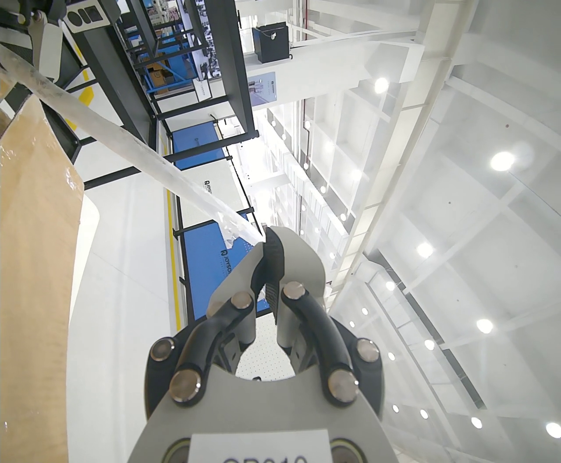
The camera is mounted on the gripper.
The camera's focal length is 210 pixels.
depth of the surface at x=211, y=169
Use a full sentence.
The distance between the camera and the surface at x=211, y=169 comes out to 3.22 meters.

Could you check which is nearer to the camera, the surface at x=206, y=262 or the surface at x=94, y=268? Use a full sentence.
From the camera's viewpoint, the closer of the surface at x=206, y=262 and the surface at x=94, y=268 is the surface at x=94, y=268.

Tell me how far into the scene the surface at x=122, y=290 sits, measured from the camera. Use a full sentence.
Looking through the camera, the surface at x=122, y=290 is about 1.44 meters away.

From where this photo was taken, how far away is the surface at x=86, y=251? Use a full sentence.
The surface at x=86, y=251 has a depth from the camera of 0.44 meters.

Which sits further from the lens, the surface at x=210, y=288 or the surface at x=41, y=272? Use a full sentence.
When the surface at x=41, y=272 and the surface at x=210, y=288 are compared by camera distance, the farther is the surface at x=210, y=288.

